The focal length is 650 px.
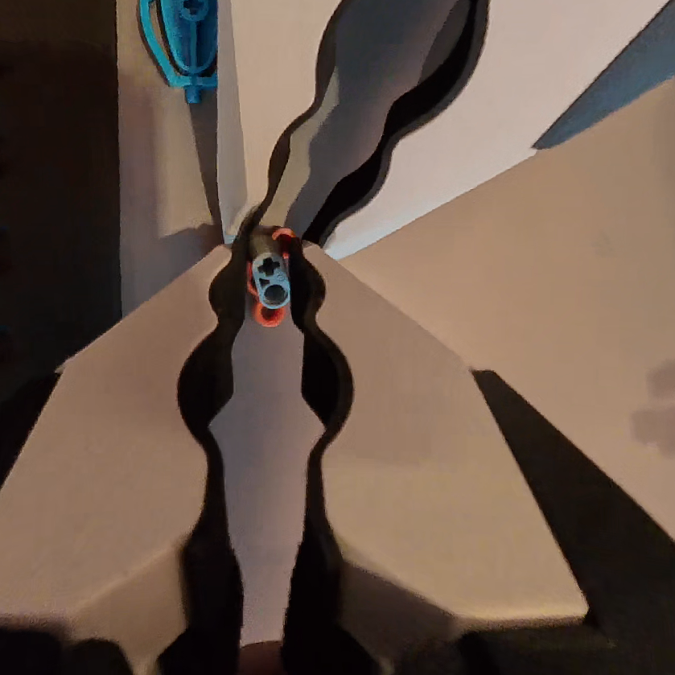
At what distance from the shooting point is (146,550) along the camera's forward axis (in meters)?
0.068

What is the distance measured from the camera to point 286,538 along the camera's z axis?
0.179 meters

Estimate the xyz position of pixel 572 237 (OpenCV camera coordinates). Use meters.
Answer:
(0.065, -0.030, 0.193)

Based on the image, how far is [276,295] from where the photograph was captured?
150mm

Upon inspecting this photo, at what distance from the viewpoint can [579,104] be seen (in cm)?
11.9

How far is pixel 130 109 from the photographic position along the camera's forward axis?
159 mm

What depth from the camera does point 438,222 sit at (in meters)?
0.183

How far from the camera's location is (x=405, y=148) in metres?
0.128

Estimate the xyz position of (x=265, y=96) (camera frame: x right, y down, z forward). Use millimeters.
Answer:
(-15, -47, 123)

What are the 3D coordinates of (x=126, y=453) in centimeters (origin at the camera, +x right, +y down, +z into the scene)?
(-2.7, 1.4, 7.9)

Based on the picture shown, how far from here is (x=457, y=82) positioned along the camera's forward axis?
0.387 feet

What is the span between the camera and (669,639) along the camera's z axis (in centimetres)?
6.7
